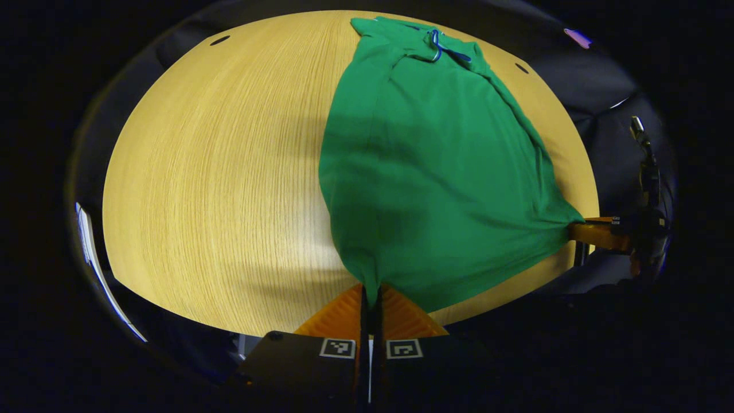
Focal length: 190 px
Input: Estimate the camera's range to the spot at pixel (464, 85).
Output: Approximately 17.4cm.
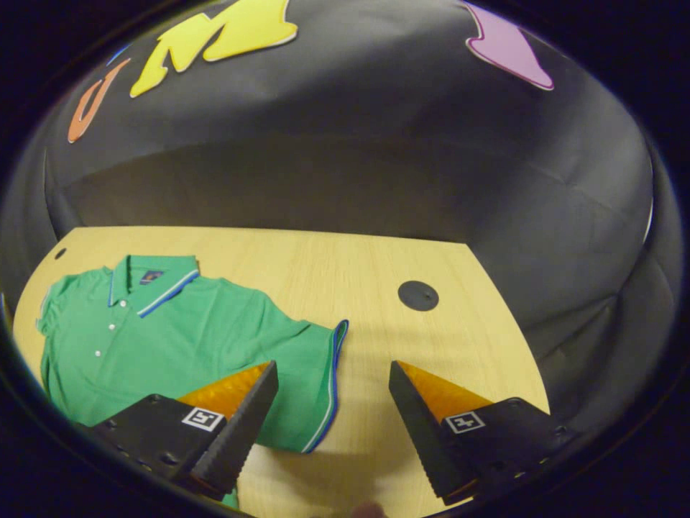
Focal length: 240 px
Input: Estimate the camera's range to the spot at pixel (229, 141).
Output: Approximately 24.9cm.
